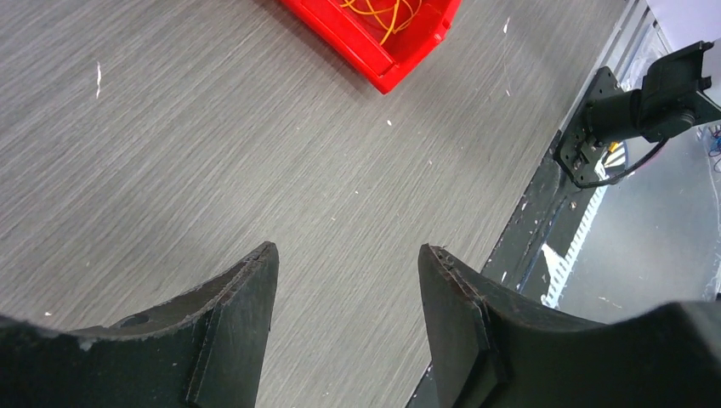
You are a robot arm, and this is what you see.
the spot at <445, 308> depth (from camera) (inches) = 4.2
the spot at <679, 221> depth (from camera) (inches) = 25.0
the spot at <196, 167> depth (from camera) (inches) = 11.1
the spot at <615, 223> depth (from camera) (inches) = 21.2
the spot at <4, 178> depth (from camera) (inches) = 9.0
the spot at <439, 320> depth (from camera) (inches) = 4.4
